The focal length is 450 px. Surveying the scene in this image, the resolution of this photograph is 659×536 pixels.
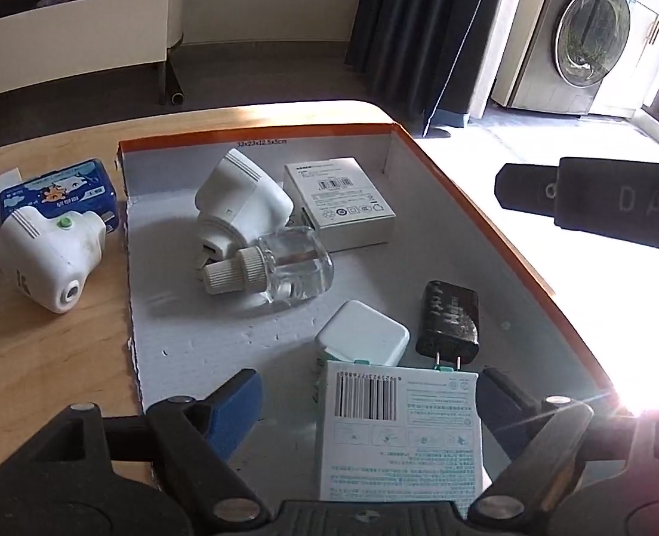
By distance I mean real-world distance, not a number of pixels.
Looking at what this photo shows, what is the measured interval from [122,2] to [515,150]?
126.7 centimetres

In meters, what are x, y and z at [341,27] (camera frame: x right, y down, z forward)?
(0.030, -0.935, 1.563)

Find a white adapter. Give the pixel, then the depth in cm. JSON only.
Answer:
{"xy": [363, 333], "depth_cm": 22.4}

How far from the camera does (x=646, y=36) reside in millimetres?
1541

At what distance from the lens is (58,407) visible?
0.640 feet

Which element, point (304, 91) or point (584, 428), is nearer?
point (584, 428)

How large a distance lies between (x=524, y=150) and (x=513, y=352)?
1.337 metres

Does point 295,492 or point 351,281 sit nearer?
point 295,492

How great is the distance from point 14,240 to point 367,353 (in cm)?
20.7

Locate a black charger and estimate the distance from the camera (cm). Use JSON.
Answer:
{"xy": [447, 324], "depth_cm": 24.3}

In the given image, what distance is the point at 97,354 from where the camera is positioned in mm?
222

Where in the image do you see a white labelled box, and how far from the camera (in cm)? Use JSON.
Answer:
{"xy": [339, 204], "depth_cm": 29.8}

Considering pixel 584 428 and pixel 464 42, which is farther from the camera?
pixel 464 42

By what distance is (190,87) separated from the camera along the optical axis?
1312 millimetres

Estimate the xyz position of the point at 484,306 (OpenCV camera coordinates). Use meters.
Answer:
(0.101, 0.025, 0.279)

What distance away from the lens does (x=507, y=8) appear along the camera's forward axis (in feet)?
3.583

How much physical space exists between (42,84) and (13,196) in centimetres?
140.8

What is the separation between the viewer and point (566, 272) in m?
1.022

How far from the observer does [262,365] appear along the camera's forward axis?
0.764ft

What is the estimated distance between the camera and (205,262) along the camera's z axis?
25.7 cm

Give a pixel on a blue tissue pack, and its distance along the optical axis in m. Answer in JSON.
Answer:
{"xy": [62, 195], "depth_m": 0.265}

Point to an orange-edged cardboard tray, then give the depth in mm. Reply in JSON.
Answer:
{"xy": [463, 205], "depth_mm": 295}

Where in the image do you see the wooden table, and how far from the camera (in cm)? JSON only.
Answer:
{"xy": [14, 374], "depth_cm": 20.1}
